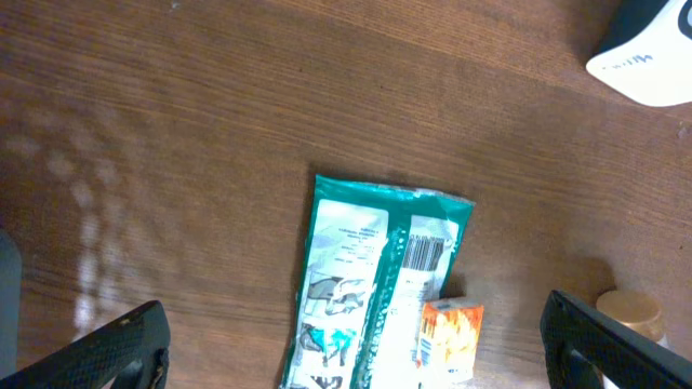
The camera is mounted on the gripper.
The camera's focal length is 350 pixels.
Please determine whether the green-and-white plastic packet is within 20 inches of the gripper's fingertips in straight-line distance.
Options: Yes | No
Yes
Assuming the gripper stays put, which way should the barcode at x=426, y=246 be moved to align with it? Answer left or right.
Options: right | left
left
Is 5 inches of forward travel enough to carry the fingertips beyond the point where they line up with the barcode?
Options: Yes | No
No
